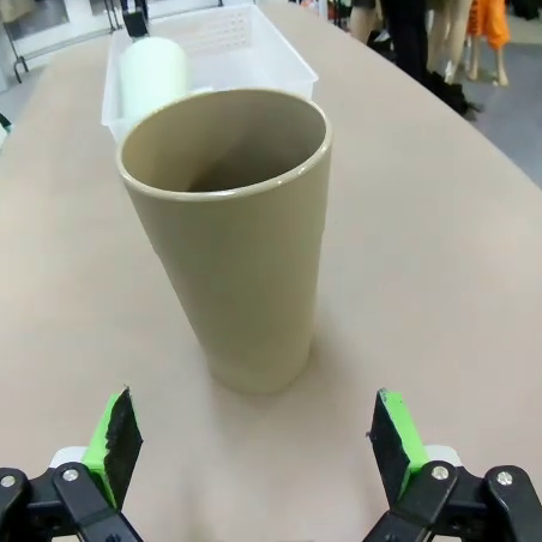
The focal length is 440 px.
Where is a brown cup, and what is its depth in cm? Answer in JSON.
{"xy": [230, 244], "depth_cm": 15.1}
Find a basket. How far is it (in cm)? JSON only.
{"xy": [224, 32], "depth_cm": 58.6}
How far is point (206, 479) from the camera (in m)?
0.227
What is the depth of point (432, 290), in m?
0.298
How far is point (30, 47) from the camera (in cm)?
332.7
